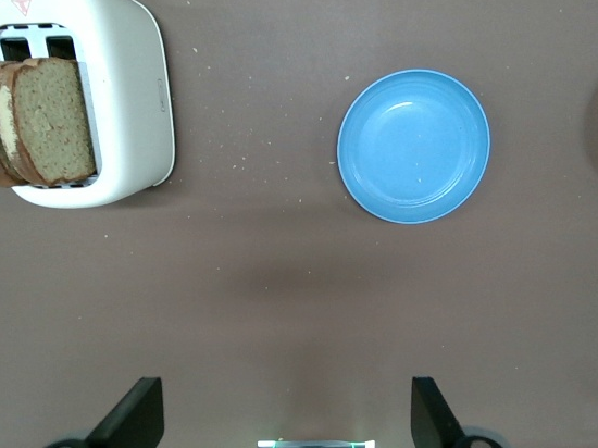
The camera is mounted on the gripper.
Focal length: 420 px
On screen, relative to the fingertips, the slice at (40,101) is higher.
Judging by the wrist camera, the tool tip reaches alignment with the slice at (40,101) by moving up.
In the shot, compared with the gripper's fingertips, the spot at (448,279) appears higher.
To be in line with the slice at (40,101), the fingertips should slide 0.223 metres to the left.
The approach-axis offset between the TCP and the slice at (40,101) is 0.204 metres.
